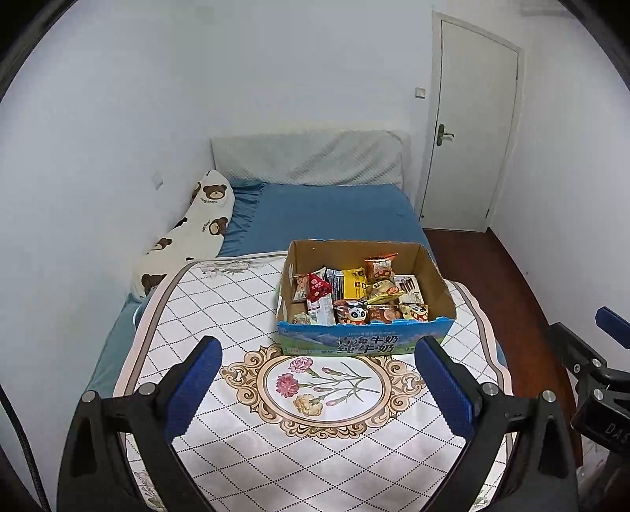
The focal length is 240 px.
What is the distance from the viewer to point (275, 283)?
23.47 inches

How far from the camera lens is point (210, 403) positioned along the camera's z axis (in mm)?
358

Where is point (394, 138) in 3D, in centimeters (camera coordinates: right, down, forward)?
(56.6, -91.8, 151.6)

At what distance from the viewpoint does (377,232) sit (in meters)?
1.33

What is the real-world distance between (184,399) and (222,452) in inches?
14.61

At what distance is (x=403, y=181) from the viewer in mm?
1798

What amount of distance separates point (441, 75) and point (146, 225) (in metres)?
2.11

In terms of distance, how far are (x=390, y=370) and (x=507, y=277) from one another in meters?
1.91

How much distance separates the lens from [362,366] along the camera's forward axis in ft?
1.45

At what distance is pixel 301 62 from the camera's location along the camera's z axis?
1.22 meters

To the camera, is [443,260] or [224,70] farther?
[443,260]

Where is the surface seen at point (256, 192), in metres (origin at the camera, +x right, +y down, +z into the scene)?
(-0.421, -0.529, 1.662)

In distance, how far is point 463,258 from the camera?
5.858 ft

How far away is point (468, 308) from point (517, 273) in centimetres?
177.7

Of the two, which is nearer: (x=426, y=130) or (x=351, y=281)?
(x=351, y=281)

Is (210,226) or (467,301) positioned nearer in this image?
(467,301)

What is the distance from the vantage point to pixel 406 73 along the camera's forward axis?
1204 millimetres

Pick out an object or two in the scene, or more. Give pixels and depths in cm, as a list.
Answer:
- bear-print pillow [189,236]: 121.0 cm
- patterned white cloth [236,315]: 50.5 cm
- white door [468,130]: 141.6 cm
- blue sheet [326,212]: 147.2 cm
- open cardboard box [365,340]: 41.8 cm
